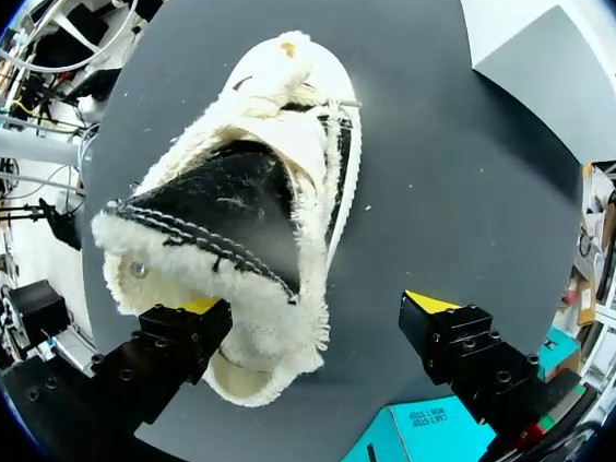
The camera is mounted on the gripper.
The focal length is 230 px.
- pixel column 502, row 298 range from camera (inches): 6.8
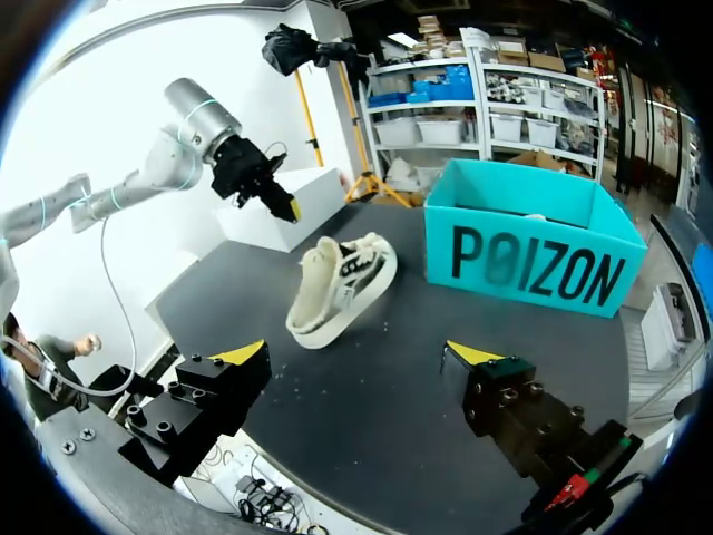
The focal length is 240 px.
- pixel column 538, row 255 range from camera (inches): 10.5
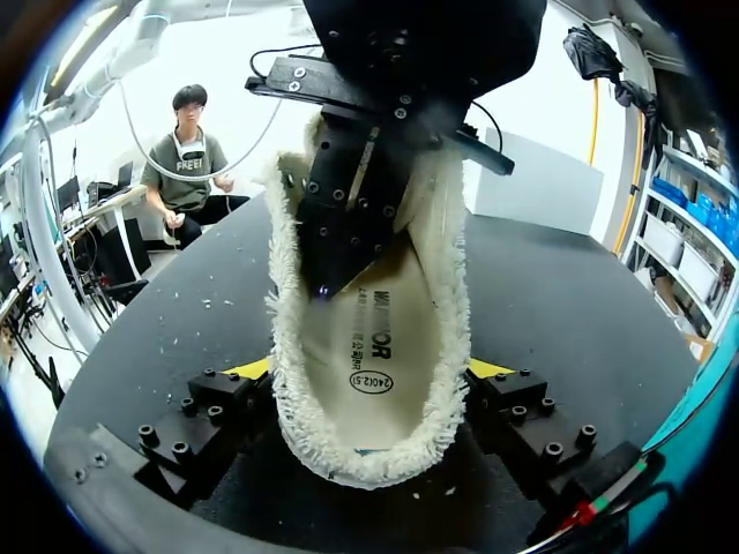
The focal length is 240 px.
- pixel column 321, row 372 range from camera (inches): 3.7
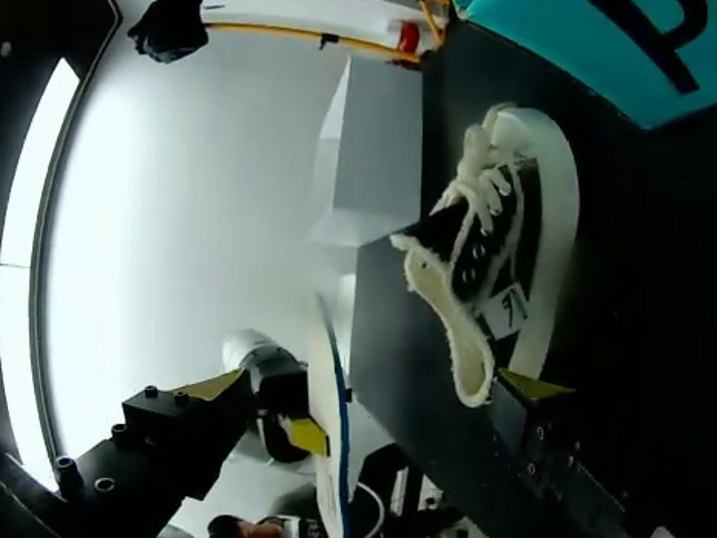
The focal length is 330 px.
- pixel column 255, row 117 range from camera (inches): 65.1
